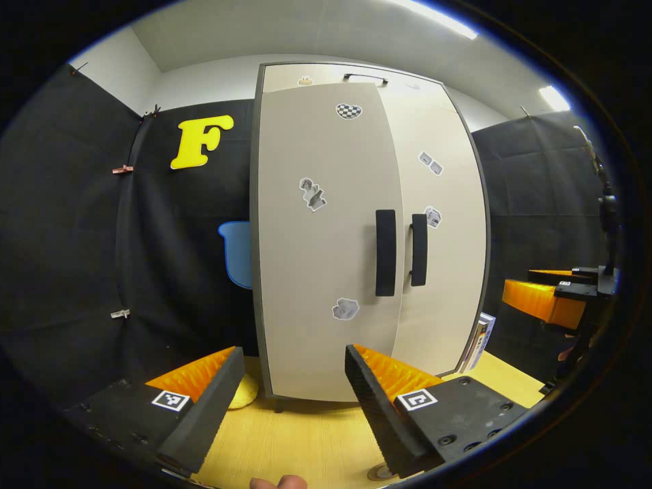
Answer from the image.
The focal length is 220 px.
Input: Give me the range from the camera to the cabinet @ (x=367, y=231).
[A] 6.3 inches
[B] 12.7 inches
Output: B
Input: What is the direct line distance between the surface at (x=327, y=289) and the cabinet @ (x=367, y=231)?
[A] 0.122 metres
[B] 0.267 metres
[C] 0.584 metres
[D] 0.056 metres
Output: A
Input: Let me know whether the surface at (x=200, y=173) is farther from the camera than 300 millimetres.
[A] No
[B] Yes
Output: B
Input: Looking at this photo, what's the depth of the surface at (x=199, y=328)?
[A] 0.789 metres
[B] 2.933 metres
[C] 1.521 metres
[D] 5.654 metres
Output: A
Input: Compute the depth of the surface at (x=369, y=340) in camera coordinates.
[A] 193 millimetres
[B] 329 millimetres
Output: B
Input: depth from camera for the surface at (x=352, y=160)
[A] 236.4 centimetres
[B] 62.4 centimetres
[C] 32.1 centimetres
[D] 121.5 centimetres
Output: C
